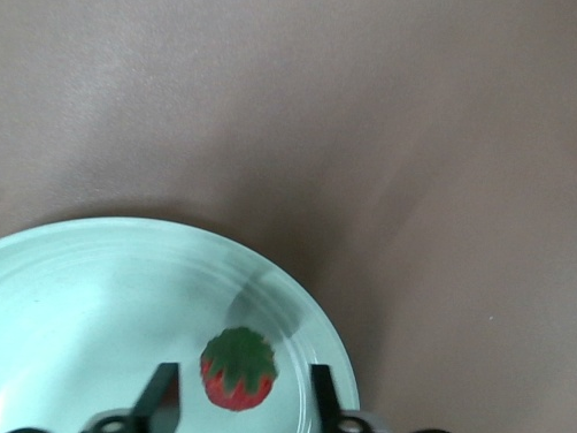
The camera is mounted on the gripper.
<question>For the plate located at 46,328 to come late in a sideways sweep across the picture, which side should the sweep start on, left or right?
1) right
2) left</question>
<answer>1) right</answer>
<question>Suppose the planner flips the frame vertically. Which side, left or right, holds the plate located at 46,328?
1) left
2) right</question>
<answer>1) left</answer>
